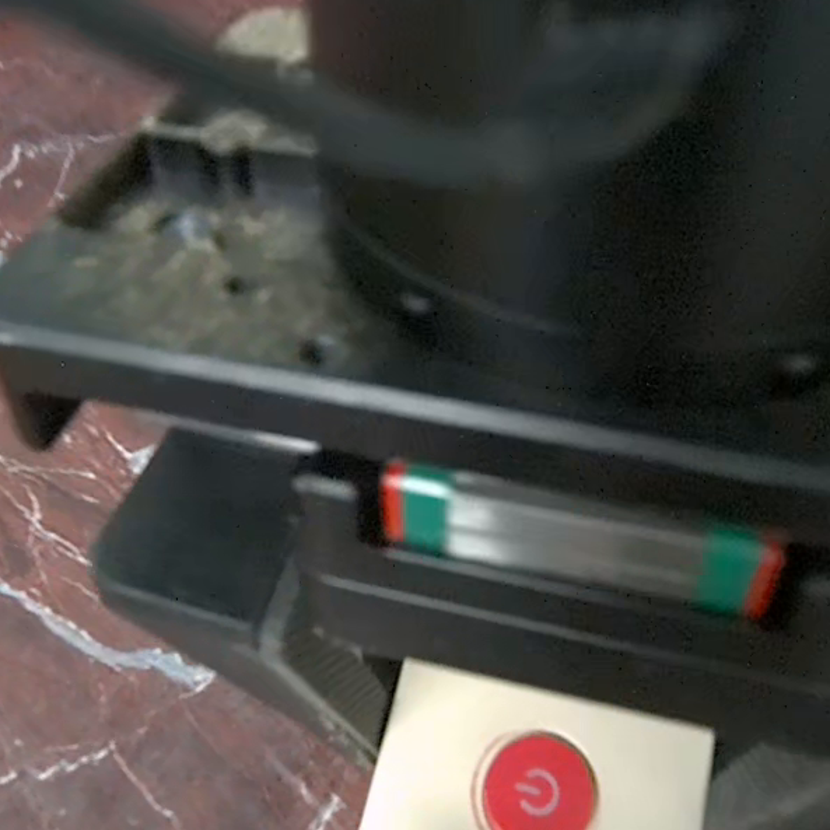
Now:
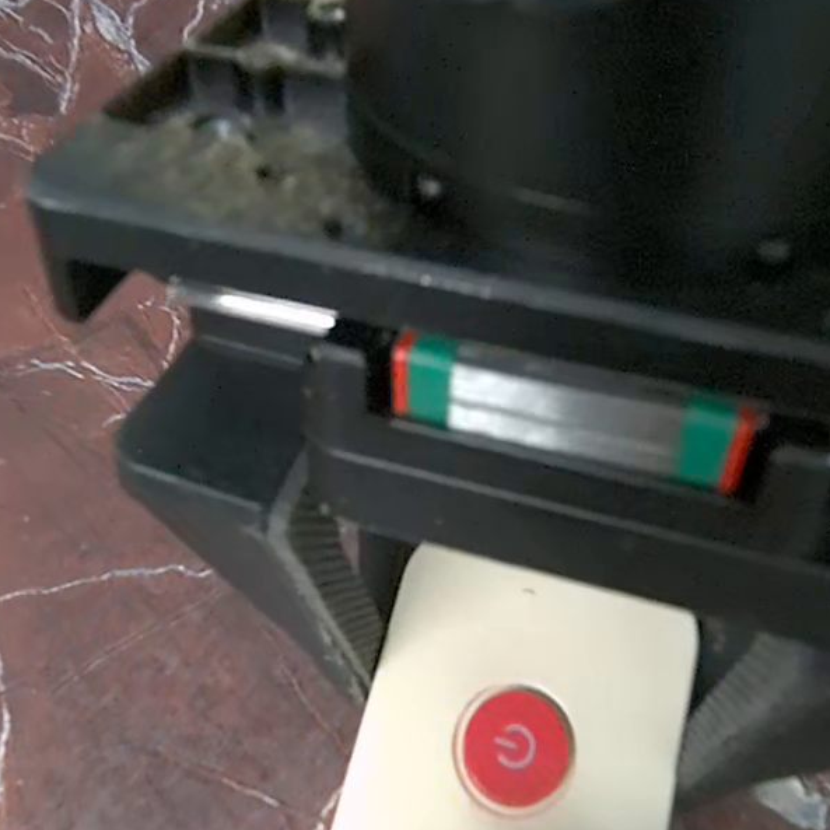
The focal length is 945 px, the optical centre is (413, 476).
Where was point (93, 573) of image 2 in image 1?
out of view
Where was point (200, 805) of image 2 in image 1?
out of view
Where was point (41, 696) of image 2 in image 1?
out of view
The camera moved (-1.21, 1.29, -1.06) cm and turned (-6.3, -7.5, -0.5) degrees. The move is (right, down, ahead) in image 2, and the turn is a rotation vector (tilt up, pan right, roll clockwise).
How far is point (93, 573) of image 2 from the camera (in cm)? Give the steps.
Match in image 1: out of view, so can't triangulate
Estimated depth ≈ 18.9 cm
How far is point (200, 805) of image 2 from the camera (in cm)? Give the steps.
Match in image 1: out of view, so can't triangulate
Estimated depth ≈ 16.8 cm
